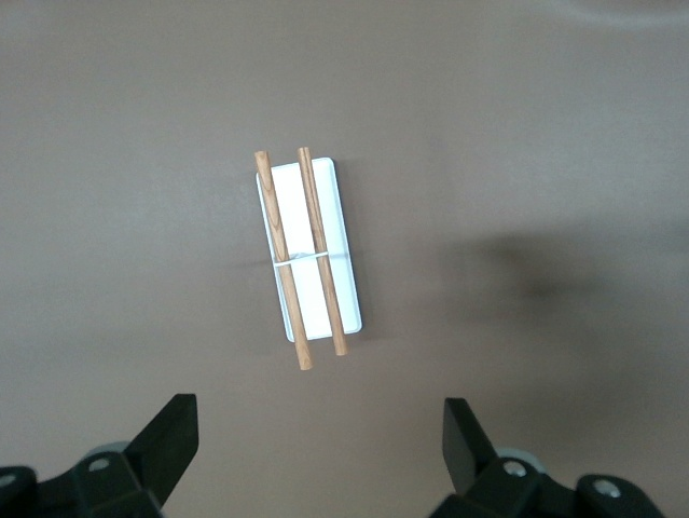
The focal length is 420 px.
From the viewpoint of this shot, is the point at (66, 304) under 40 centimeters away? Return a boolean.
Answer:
False
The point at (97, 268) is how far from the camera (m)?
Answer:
About 0.591 meters
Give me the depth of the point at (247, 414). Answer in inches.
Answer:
About 23.7 inches
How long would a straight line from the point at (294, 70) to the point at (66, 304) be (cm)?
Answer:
About 46.2 centimeters
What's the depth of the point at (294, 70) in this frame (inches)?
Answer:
About 22.0 inches
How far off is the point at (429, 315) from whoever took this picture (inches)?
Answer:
About 22.8 inches
